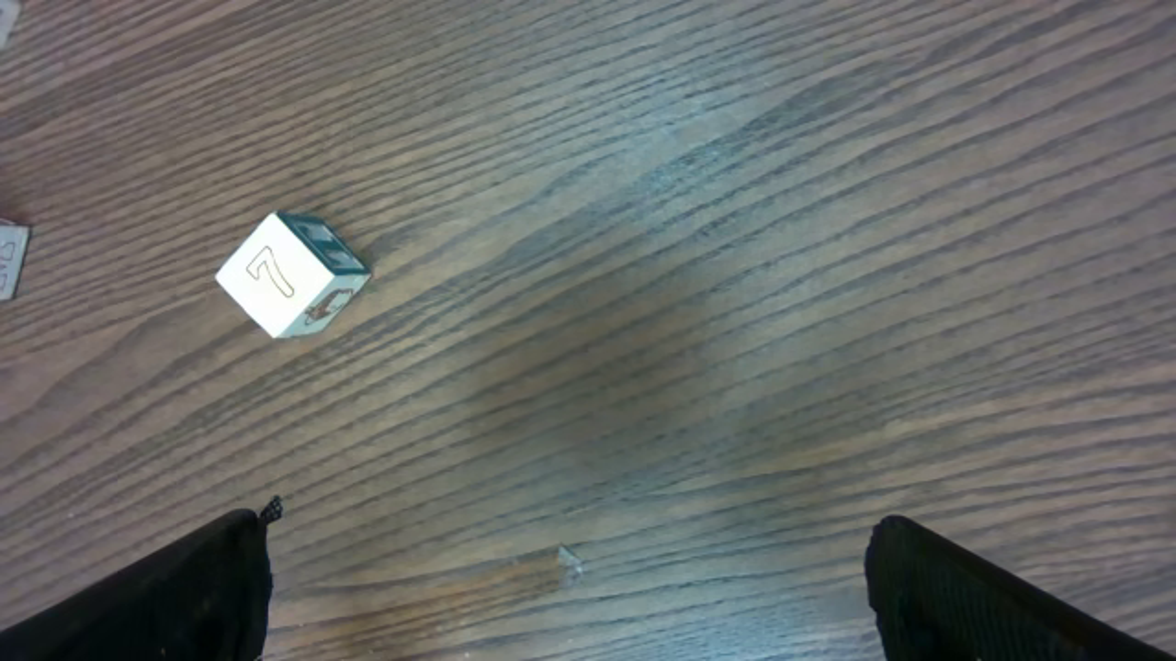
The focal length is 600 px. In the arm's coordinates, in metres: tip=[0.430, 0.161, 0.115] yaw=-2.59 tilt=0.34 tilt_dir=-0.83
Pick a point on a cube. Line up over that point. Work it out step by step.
Cube: at (291, 276)
Going straight down, the gripper lands at: (606, 393)
Gap right in the picture ≈ -0.099 m
Gap up in the picture ≈ 0.041 m
Picture right, in the arm's axes = (cos(yaw), sin(yaw)) = (cos(-2.59), sin(-2.59)) = (-0.852, -0.524)
Picture up, in the arm's axes = (-sin(yaw), cos(yaw)) = (0.524, -0.852)
Move = gap right * picture right + gap up * picture up = -0.099 * (-0.852, -0.524) + 0.041 * (0.524, -0.852) = (0.106, 0.017) m
Goal = tip + move = (0.430, 0.161) + (0.106, 0.017) = (0.536, 0.178) m
Distance to move = sqrt(0.106^2 + 0.017^2) = 0.107 m
Lined up before moving (within 0.02 m)? 0.107 >= 0.02, so no
